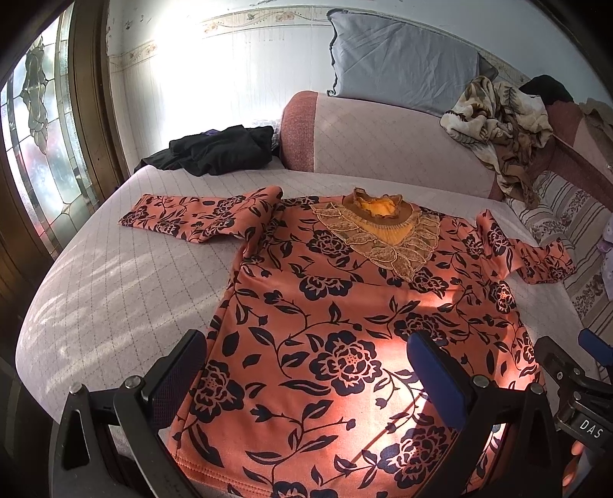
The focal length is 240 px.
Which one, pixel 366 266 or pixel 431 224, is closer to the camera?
pixel 366 266

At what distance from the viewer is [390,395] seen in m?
0.208

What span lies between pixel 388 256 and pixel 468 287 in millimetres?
155

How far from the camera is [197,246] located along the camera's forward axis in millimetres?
368

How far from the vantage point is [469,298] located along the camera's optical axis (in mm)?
303

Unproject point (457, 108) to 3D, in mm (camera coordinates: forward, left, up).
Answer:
(540, -509, 521)

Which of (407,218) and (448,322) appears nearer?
(448,322)

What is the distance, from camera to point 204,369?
8.63 inches

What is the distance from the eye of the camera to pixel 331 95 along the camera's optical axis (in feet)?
2.131

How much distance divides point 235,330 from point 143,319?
5.49 inches

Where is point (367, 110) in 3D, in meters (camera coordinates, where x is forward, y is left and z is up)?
(0.574, -0.183, 0.452)

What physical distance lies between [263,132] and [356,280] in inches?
20.01

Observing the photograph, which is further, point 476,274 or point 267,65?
point 267,65

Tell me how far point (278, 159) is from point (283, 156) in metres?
0.022

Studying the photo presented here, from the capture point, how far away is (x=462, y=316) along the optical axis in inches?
11.19

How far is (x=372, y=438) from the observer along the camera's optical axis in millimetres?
177

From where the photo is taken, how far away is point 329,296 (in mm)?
293

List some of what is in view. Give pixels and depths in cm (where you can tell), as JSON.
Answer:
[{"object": "stained-glass window", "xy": [35, 134]}, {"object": "black garment", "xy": [218, 149], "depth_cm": 52.8}, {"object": "quilted pink bed", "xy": [115, 276], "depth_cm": 30.8}]
